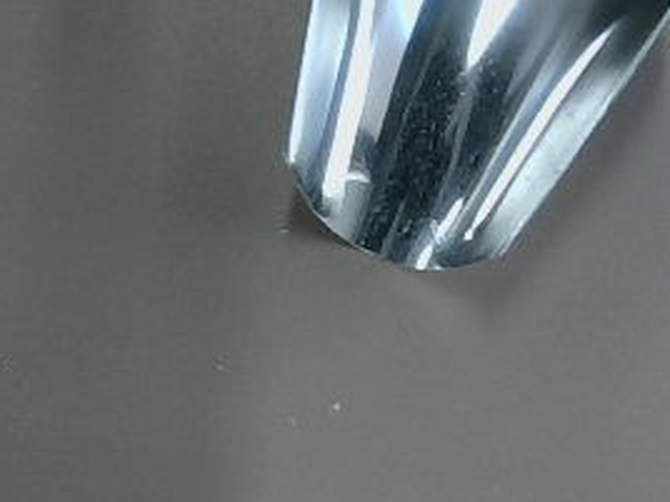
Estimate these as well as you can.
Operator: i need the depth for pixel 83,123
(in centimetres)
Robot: about 35.0 centimetres
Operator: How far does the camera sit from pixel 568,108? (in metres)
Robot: about 0.322 metres
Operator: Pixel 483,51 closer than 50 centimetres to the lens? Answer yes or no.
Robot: yes
